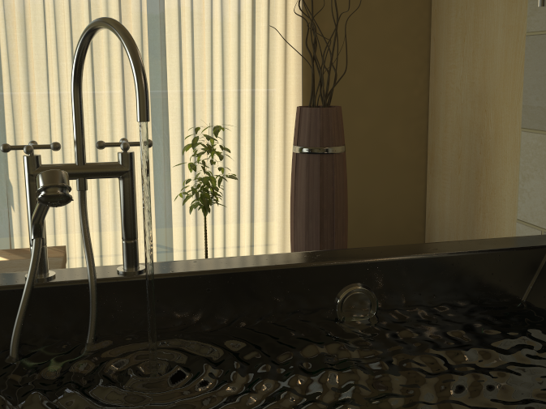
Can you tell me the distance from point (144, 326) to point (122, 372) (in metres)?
0.17

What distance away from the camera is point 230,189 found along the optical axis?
3561 millimetres

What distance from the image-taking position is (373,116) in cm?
372

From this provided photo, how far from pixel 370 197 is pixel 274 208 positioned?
21.1 inches

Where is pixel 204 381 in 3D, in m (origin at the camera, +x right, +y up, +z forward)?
(-0.11, -0.28, 1.15)

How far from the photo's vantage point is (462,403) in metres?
1.06

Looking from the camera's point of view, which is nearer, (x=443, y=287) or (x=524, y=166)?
(x=443, y=287)

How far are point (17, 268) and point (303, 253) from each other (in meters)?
1.60

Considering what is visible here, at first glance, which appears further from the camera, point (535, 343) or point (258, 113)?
point (258, 113)

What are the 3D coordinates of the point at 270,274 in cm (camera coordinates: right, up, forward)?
(0, -13, 139)

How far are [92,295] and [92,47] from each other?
7.36 ft

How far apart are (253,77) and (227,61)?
5.8 inches

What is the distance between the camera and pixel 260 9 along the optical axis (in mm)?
3440

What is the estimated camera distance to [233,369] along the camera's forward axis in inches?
46.3

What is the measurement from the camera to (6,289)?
128 cm

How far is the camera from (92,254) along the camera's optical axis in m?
1.31

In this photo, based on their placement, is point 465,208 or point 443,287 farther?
point 465,208

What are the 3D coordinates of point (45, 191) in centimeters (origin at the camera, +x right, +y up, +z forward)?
(-34, 2, 110)

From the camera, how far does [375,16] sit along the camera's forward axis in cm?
363

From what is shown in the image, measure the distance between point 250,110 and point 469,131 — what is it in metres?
1.06

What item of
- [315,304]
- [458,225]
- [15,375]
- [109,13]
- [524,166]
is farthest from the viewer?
[458,225]

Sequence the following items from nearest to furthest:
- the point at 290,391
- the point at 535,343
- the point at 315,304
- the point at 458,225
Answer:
the point at 290,391 → the point at 535,343 → the point at 315,304 → the point at 458,225

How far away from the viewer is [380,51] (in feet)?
12.0
